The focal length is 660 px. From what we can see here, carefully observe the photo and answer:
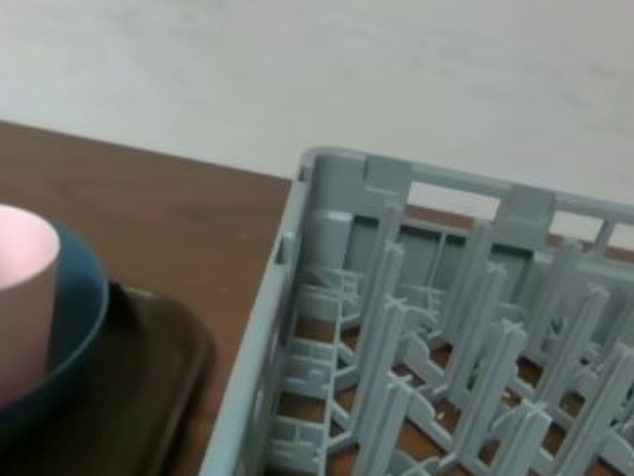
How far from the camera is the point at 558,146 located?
57.9 centimetres

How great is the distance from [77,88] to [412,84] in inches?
11.69

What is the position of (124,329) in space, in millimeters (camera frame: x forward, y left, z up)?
(375, 111, -53)

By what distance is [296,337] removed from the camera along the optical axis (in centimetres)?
37.3

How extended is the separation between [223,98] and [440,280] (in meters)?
0.271

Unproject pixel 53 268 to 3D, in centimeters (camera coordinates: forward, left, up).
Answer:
(27.0, 10.9, -1.3)

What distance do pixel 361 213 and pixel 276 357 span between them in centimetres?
14.3

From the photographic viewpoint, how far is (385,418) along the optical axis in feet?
0.786

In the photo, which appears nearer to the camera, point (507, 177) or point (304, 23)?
point (304, 23)

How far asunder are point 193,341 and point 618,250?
30.5cm

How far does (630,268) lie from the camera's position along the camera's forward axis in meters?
0.407

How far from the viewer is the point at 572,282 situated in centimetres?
41.0

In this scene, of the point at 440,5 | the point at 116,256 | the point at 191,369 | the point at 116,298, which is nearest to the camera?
the point at 191,369

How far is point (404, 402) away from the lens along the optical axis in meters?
0.233

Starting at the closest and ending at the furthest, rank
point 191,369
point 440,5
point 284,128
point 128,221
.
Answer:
point 191,369 → point 128,221 → point 440,5 → point 284,128

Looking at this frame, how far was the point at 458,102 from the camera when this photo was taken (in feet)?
1.870

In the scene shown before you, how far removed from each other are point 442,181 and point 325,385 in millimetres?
145

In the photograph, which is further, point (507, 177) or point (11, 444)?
point (507, 177)

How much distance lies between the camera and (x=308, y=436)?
12.11 inches

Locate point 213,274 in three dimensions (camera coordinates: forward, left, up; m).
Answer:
(0.450, 0.071, -0.025)

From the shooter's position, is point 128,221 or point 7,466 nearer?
point 7,466

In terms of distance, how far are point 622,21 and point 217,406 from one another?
437 millimetres

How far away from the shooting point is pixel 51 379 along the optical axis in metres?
0.268
